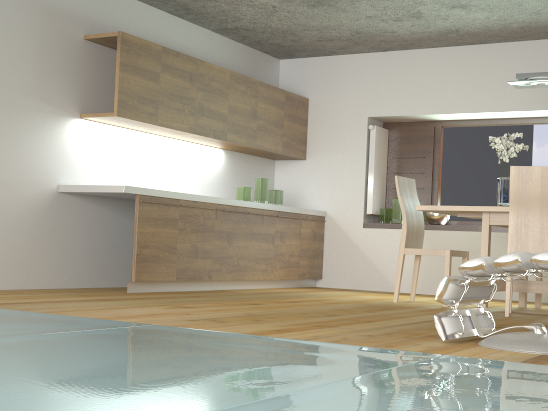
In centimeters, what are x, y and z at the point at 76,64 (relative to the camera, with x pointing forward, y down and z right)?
(700, -110, -155)

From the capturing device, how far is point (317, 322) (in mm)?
4762

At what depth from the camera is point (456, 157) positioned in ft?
29.9

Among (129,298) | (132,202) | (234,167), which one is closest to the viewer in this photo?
(129,298)

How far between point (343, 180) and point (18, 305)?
4857 millimetres

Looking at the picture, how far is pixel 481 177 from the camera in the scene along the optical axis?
8.96 metres

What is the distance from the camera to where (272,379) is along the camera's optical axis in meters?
2.61

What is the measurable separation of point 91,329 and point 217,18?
484cm

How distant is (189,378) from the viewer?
2.56m

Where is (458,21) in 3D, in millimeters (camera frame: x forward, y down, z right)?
(7830, -1611, 1618)

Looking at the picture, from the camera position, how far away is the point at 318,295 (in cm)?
761

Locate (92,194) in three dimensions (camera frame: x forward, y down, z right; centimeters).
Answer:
(699, -8, -143)

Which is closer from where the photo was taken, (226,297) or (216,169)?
(226,297)

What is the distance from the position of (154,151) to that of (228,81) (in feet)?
3.19

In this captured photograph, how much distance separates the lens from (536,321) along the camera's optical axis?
5.61m

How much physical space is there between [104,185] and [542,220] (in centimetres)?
314

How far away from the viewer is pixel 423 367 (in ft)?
10.0

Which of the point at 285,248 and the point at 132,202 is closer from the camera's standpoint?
the point at 132,202

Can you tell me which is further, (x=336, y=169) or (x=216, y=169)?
(x=336, y=169)

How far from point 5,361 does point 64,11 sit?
4.66m

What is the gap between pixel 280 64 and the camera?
975cm

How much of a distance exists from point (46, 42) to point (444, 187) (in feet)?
14.3

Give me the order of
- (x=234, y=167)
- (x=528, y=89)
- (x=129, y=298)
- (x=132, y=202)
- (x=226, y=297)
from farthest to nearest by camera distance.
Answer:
(x=234, y=167)
(x=528, y=89)
(x=132, y=202)
(x=226, y=297)
(x=129, y=298)
